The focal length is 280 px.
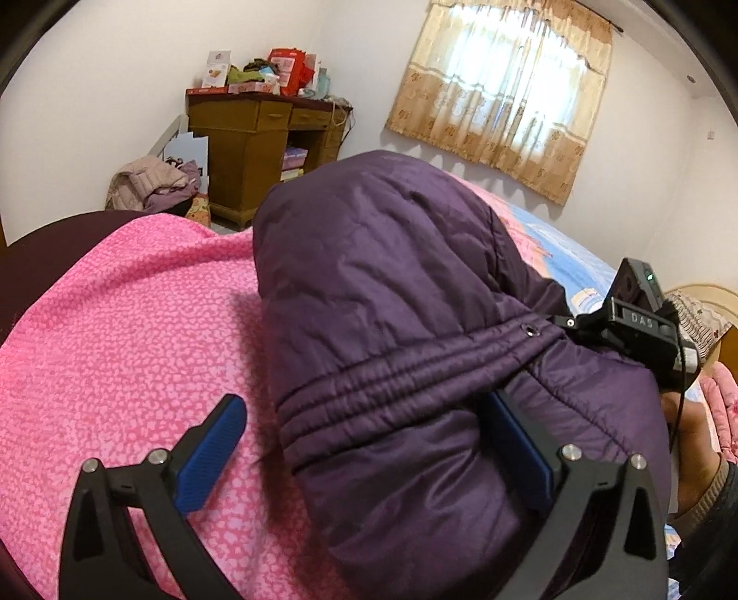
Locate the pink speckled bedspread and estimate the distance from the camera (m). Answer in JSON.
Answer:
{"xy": [129, 323], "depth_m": 0.130}

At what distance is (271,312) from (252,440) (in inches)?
2.36

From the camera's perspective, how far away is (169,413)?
0.346 feet

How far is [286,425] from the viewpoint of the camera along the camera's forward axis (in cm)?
8.9

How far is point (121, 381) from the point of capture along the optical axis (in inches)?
4.12

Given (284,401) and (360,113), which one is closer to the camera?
(284,401)

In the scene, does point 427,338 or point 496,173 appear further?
point 496,173

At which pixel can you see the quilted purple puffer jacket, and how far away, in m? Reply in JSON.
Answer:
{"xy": [392, 286], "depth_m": 0.096}

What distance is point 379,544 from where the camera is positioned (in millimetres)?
64

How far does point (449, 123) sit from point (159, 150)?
5.969 feet

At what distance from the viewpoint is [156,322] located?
5.46 inches

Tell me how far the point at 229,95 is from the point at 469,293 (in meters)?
1.473

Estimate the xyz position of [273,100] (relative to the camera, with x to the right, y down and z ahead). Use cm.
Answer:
(-41.5, -102.2, 101.2)

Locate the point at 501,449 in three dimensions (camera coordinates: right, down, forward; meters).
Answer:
(0.050, 0.047, 0.083)

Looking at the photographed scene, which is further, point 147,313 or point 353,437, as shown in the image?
point 147,313

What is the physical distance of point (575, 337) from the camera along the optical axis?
0.186 meters

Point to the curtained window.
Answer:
(503, 93)

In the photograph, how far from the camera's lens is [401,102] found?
157.8 cm

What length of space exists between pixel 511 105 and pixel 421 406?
216.3 centimetres

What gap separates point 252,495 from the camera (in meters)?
0.098
